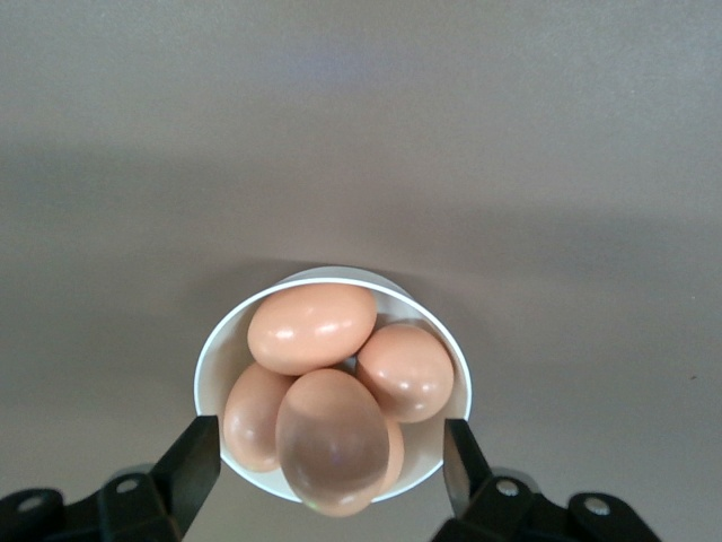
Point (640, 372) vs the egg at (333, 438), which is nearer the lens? The egg at (333, 438)
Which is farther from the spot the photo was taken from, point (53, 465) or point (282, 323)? Point (53, 465)
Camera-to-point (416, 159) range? 0.195 m
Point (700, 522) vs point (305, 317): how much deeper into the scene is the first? 0.092 m
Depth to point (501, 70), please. 0.182 m
